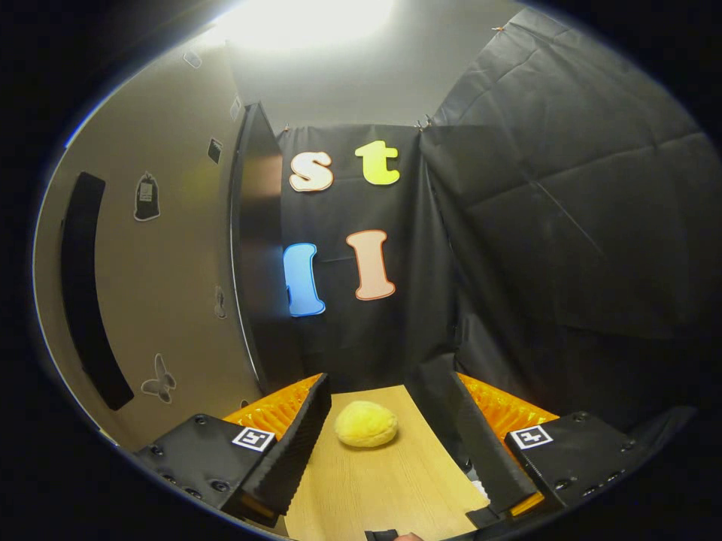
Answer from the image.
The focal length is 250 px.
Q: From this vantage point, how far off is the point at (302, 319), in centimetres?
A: I'd say 84.5 cm.
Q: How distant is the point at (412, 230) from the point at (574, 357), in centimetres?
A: Estimated: 74.0 cm.
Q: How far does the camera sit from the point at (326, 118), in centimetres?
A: The camera is 91.9 cm from the point at (326, 118).
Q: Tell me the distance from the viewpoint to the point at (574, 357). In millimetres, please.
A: It's roughly 315 mm from the lens.
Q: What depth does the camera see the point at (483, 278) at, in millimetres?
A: That's 651 mm.
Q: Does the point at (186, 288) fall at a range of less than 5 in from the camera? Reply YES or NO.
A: NO
